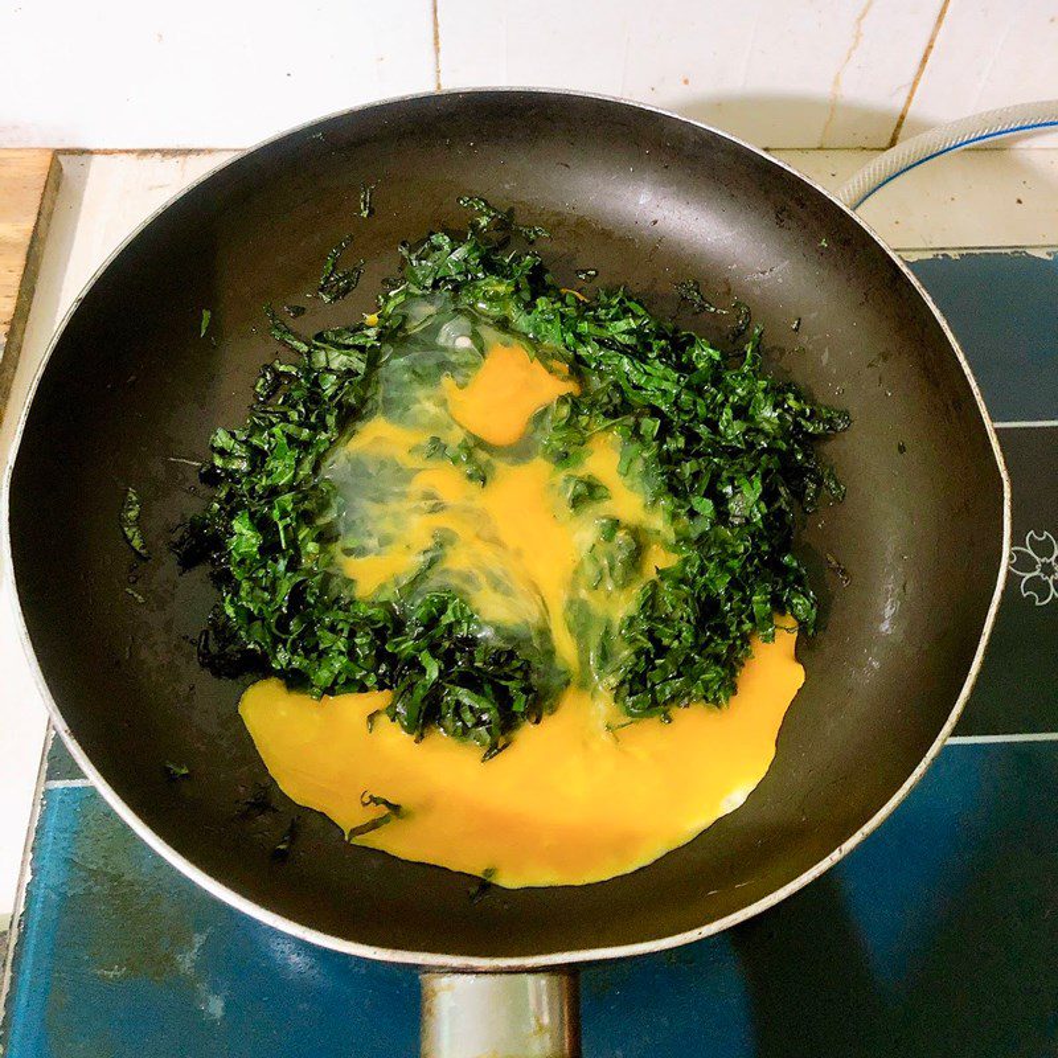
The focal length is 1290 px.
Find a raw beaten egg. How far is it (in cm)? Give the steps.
Position in the image: (533, 583)
Opposite edges: (418, 345), (593, 881)
Size in the image = sqrt((593 - 418)^2 + (881 - 345)^2) = 564 px
Actual size ≈ 14.5 cm
Distance = focal length * actual size / size in the image = 1290 * 14.5 / 564 = 33.2 cm
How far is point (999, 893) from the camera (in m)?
0.339
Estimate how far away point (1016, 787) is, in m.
0.351
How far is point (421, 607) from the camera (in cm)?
33.0
